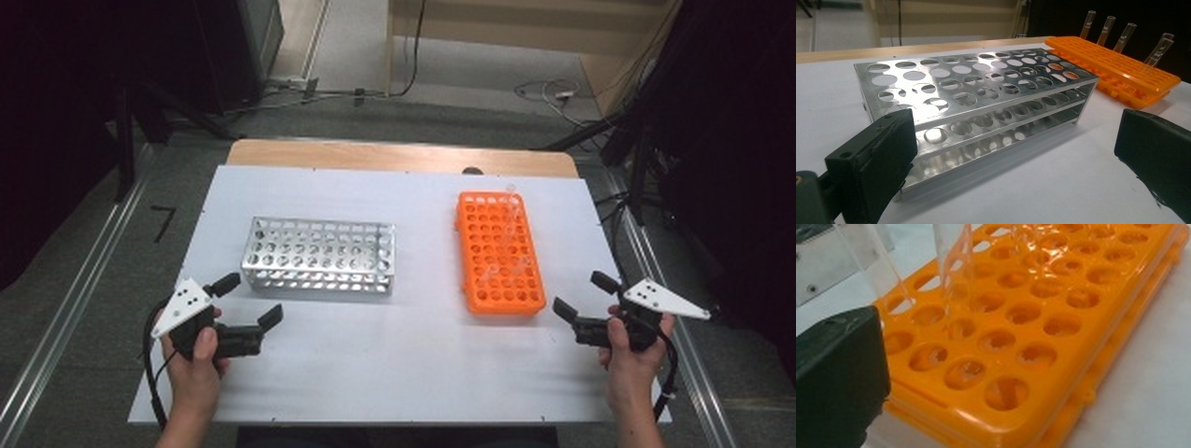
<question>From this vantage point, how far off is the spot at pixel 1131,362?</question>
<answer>Estimated at 21.4 centimeters.</answer>
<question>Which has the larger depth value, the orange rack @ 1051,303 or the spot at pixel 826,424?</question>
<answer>That would be the orange rack @ 1051,303.</answer>
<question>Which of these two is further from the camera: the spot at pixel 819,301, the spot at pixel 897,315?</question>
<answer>The spot at pixel 819,301, by depth.</answer>
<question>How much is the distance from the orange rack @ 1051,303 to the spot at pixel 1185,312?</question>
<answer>I get 10.9 centimeters.</answer>
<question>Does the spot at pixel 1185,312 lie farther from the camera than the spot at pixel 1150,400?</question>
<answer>Yes</answer>
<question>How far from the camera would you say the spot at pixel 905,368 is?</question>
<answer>About 17.3 centimeters.</answer>
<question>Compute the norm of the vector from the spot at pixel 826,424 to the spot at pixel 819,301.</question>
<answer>My estimate is 28.2 centimeters.</answer>
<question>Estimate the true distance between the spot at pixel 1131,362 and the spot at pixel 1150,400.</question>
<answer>About 2.9 centimeters, straight-line.</answer>
